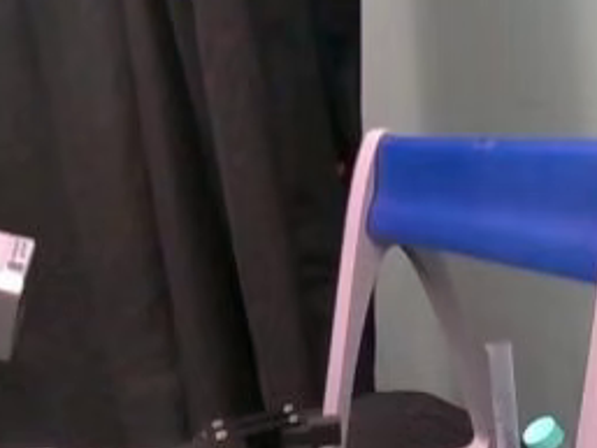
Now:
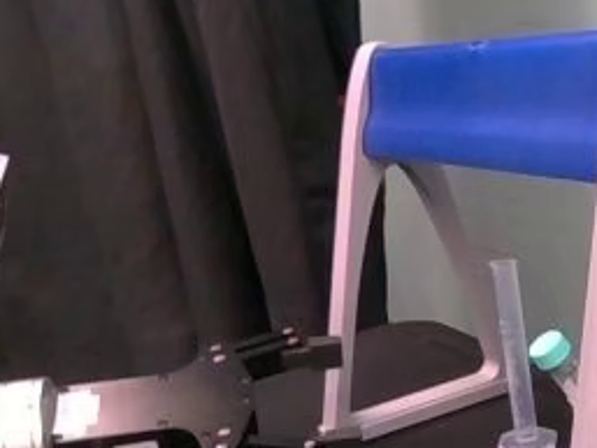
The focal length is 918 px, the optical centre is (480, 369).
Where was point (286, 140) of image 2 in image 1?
[286, 208]
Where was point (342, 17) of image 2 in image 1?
[344, 87]
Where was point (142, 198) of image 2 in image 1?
[139, 255]
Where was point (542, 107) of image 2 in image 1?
[545, 208]
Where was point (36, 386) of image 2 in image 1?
out of view
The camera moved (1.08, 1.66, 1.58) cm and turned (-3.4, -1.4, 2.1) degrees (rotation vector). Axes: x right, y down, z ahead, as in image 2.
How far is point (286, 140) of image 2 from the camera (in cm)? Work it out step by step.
In image 1: (286, 208)
Lens distortion: small
Without the rotation = (286, 208) rotated by (3.4, 1.4, -2.1) degrees = (300, 159)
Parallax in y = 159 - 140 = 19 px
Pixels from centre = 159 - 369 = -210 px
Depth = (focal length · move down - pixels from centre · move ahead) / parallax = (918 · 1.66 - (-210) · 1.58) / 19 = (1523.88 - (-331.8)) / 19 = 1855.68 / 19 = 97.7 cm
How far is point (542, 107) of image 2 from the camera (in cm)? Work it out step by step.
In image 1: (545, 208)
Lens distortion: small
Without the rotation = (545, 208) rotated by (3.4, 1.4, -2.1) degrees = (561, 148)
Parallax in y = 148 - 107 = 41 px
Pixels from centre = 148 - 369 = -221 px
Depth = (focal length · move down - pixels from centre · move ahead) / parallax = (918 · 1.66 - (-221) · 1.58) / 41 = (1523.88 - (-349.18)) / 41 = 1873.06 / 41 = 45.7 cm
